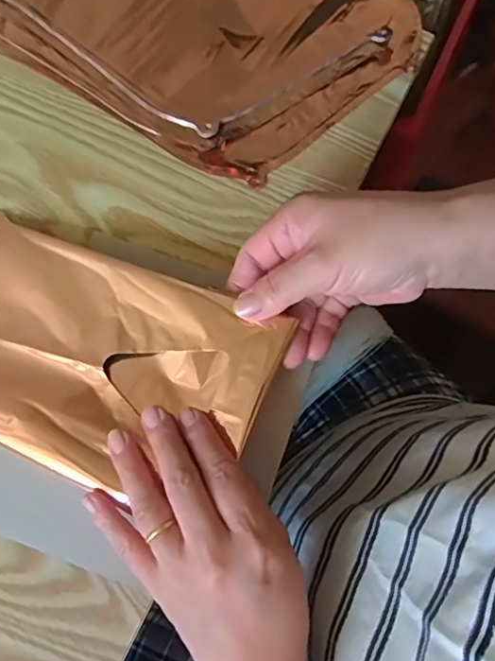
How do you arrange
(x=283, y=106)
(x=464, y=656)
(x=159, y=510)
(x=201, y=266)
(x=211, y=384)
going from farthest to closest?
(x=283, y=106), (x=201, y=266), (x=211, y=384), (x=159, y=510), (x=464, y=656)

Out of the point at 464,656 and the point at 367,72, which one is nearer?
the point at 464,656

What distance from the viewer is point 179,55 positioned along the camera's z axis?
1.336ft

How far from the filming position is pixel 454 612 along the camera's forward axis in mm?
243

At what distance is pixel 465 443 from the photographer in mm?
337

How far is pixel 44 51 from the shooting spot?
405mm

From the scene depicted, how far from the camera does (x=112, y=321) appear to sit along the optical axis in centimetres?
33.1

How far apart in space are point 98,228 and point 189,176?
0.073 meters

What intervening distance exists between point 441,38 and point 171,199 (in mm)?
596

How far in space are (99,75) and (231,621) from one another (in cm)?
36.7

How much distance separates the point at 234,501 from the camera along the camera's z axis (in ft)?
0.895

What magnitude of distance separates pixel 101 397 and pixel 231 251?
0.420 ft

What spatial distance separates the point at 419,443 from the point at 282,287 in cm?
15.4

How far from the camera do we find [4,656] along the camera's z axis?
0.963 feet

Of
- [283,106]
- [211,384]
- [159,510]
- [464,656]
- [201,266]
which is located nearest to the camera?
[464,656]

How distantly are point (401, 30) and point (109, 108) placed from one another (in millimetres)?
230

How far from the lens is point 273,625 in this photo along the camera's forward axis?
26.6 cm

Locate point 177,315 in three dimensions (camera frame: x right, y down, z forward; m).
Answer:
(-0.042, -0.009, 0.325)

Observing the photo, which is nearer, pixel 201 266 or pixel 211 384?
pixel 211 384

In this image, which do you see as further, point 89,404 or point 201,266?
point 201,266

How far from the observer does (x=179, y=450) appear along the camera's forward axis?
0.948 ft

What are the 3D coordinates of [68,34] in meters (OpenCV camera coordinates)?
(-0.134, -0.221, 0.409)

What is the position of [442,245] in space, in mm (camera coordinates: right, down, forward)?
(95, -42, 274)
